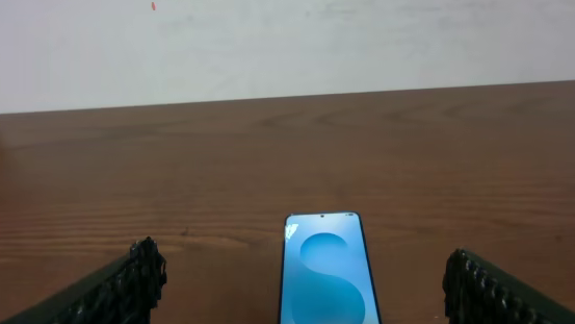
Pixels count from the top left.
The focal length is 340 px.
Operator: What lateral offset do the fingertips have to make up to be aligned with the phone at pixel (329, 307)? Round it.
Robot: 2 centimeters to the right
Operator: Would moving the gripper 23 centimeters in its pointing direction leave it still before the phone at pixel (329, 307)? Return a boolean.
Robot: False
Operator: In the wrist camera, up or down from the end effector centerline, how far is the phone at pixel (329, 307)? Round it.
Robot: 15 centimeters down
